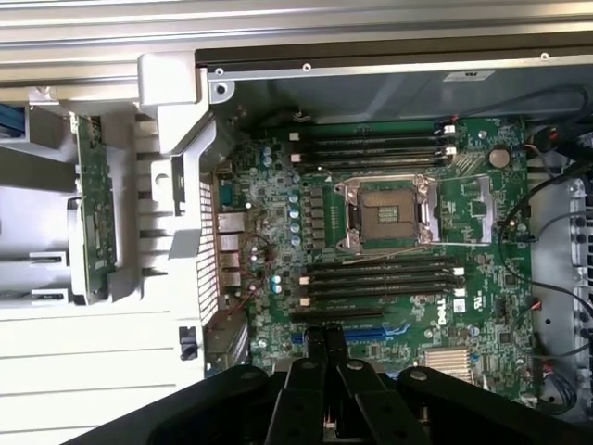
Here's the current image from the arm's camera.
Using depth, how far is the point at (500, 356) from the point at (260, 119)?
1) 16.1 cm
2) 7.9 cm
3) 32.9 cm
3
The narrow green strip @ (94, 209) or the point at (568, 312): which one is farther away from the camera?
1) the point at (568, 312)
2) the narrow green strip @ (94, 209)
1
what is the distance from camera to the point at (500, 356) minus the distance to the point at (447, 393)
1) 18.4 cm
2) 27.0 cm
2
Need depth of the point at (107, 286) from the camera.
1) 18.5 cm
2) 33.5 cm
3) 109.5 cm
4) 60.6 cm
2
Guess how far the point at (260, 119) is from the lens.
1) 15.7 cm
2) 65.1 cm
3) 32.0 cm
3
